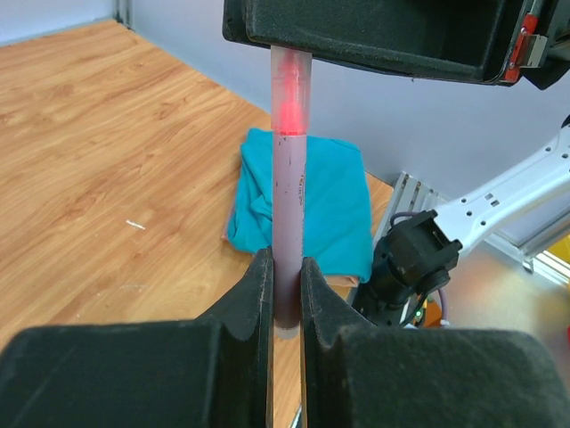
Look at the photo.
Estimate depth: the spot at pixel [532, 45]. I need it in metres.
Around 0.111 metres.
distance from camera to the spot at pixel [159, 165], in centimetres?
Somewhere near 53.6 centimetres.
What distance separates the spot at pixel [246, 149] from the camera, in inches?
I'd estimate 22.7 inches.
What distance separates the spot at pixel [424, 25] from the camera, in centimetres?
The depth is 10.8 centimetres.
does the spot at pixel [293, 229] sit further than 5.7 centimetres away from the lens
Yep.
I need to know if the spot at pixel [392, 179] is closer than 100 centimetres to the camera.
Yep.
